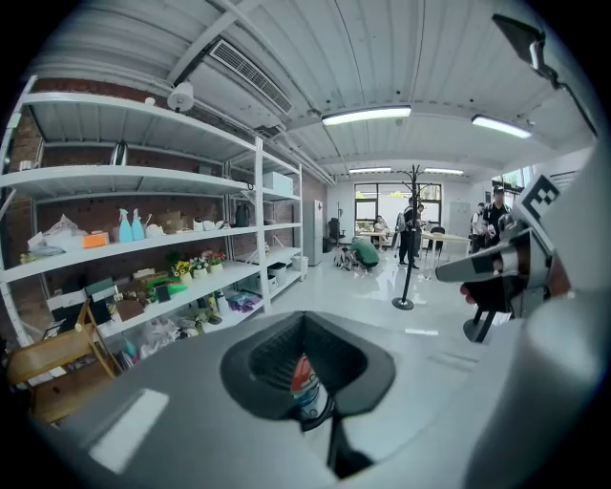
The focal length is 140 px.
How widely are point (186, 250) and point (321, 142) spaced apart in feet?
11.012

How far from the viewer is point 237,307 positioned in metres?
1.308

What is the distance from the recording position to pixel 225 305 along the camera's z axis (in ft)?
3.978

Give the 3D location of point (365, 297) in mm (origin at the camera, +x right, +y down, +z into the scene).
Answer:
(803, 706, 1857)

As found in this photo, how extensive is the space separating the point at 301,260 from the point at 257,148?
172.5cm

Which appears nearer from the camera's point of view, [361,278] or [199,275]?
[199,275]

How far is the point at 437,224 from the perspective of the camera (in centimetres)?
462.6

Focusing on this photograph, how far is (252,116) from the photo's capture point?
1464 millimetres

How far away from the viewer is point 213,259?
1167mm

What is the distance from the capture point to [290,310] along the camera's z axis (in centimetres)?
162.2

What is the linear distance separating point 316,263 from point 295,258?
991mm

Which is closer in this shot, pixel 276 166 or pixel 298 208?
pixel 276 166

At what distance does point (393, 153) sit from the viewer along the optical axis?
120.38 inches

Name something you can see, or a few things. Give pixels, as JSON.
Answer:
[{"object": "red vacuum cleaner", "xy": [304, 385]}]

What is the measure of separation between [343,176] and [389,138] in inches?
119.96

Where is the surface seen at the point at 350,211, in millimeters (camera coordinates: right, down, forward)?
(1757, -1426, 5579)

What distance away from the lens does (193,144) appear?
94.4 cm

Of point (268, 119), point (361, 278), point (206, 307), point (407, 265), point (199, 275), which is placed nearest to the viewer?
point (199, 275)
